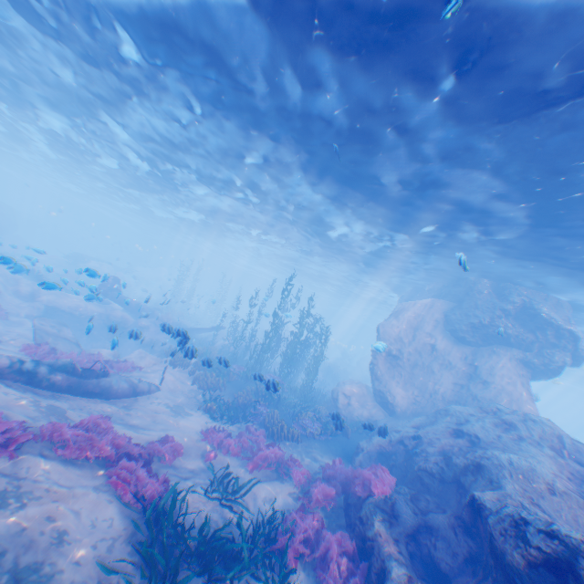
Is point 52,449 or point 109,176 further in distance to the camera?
point 109,176

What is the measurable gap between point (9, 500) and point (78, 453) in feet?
6.04

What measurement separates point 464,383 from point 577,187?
1183 centimetres

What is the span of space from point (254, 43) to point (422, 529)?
1458cm

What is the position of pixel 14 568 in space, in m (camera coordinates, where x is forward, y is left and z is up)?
(4.67, 4.44, -4.41)

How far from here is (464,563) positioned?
266 inches

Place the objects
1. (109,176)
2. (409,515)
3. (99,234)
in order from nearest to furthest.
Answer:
(409,515) < (109,176) < (99,234)

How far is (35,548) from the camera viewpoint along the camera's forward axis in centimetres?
507

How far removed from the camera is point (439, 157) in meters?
10.2

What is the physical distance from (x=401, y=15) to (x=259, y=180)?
12.2m

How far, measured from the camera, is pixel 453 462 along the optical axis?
9641mm

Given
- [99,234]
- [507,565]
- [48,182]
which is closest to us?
[507,565]

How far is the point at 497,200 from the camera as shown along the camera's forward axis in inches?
443

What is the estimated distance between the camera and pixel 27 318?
19.5m

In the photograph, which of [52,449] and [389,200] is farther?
[389,200]

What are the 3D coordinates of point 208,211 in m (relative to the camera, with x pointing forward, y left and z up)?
(29.88, 8.54, 8.26)

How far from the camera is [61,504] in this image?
241 inches

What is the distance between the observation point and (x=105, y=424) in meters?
8.60

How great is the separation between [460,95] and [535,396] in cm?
1819

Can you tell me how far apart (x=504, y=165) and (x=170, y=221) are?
4407 cm

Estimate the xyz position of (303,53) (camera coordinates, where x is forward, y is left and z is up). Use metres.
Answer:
(8.34, -0.33, 6.82)

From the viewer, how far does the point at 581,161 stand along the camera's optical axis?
8.30 meters

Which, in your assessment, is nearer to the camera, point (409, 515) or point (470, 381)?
point (409, 515)
